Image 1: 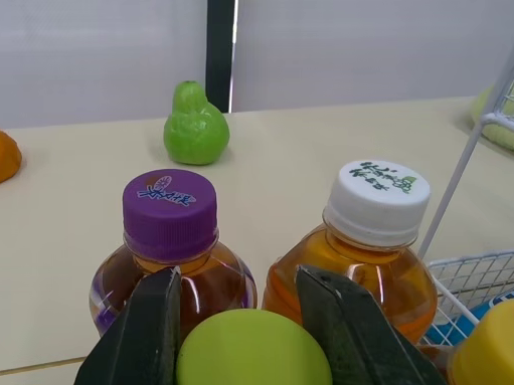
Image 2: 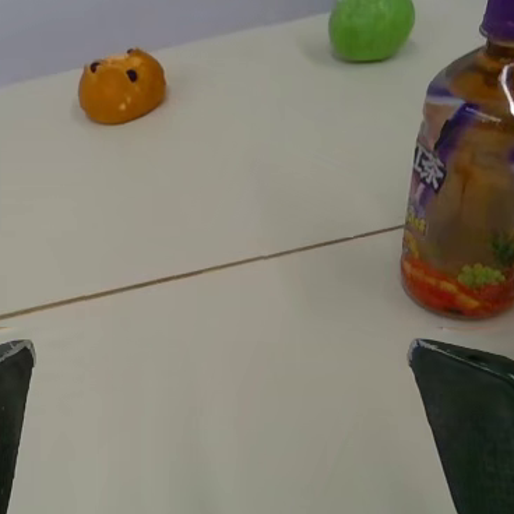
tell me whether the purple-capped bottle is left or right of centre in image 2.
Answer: right
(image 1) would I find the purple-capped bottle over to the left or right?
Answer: left
